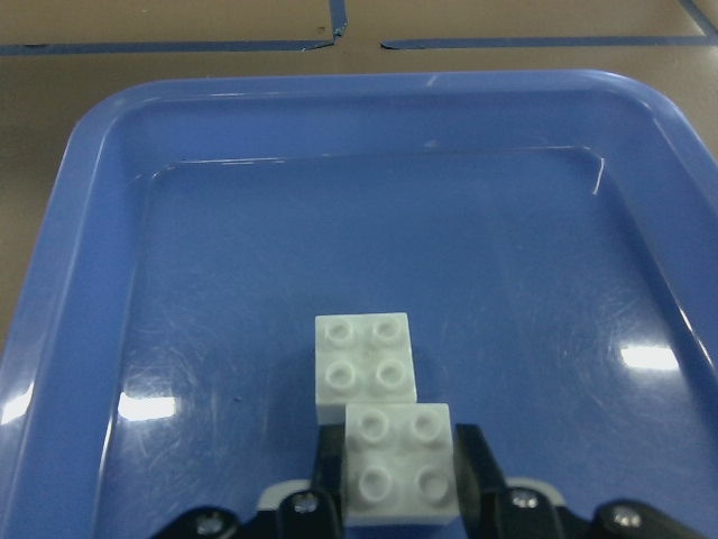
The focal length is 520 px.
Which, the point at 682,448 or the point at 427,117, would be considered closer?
the point at 682,448

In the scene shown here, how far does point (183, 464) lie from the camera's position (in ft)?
0.555

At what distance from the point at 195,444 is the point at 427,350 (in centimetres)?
8.7

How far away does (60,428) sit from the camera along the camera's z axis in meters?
0.157

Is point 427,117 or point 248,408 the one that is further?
point 427,117

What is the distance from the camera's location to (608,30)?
0.331 meters

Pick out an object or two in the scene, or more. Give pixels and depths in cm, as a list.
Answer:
- shallow blue plastic tray [338, 91]: 23.4 cm

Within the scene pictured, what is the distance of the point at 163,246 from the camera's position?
0.717 feet

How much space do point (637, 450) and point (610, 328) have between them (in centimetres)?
4.7

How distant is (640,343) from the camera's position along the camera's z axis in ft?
0.658

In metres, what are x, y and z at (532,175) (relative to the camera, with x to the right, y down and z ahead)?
(0.082, -0.045, 0.250)

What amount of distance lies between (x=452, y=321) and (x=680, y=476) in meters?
0.091

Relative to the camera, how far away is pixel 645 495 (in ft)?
0.552

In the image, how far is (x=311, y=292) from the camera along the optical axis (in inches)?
8.21

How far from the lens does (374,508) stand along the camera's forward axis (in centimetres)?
14.3

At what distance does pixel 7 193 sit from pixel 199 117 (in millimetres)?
93

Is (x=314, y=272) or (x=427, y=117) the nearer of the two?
(x=314, y=272)

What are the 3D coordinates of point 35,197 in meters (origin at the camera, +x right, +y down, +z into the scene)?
(-0.146, -0.033, 0.234)
